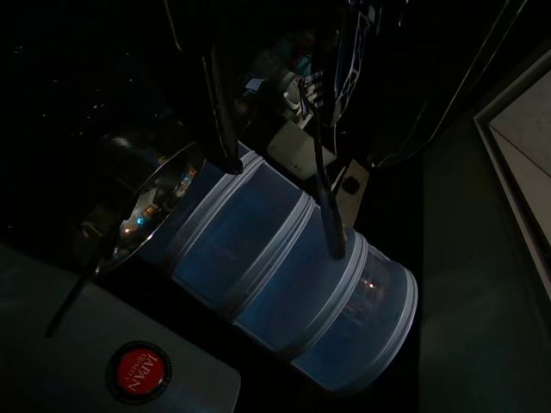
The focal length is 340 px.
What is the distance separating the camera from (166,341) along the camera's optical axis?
299mm

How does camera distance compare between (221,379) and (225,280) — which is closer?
(221,379)

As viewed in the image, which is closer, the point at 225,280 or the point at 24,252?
the point at 24,252

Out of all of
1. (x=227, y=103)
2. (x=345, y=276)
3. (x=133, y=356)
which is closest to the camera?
(x=227, y=103)

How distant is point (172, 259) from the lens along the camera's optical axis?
1.436ft

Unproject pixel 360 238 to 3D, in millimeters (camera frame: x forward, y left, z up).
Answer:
(457, -115, -34)

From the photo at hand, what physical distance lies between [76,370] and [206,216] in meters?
0.216

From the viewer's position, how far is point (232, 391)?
11.78 inches

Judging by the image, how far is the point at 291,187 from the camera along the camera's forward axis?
0.516 m

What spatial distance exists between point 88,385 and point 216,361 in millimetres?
104

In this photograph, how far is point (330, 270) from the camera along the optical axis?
438 millimetres

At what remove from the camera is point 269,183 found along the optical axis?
505 mm

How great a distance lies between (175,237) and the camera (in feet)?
1.408

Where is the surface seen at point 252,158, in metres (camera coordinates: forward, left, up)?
(0.487, 0.031, 0.078)

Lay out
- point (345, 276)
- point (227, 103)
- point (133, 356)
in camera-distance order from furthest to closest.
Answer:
point (345, 276)
point (133, 356)
point (227, 103)

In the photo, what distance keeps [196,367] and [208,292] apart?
16.8 centimetres

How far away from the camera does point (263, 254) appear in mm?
437

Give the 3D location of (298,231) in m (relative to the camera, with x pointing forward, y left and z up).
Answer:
(0.454, -0.032, -0.023)

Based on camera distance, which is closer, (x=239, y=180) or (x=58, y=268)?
(x=58, y=268)

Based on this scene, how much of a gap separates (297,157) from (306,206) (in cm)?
27.4

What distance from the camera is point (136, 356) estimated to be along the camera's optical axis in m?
0.275

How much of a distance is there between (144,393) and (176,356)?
38 millimetres

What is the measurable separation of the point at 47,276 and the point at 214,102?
26.9 cm
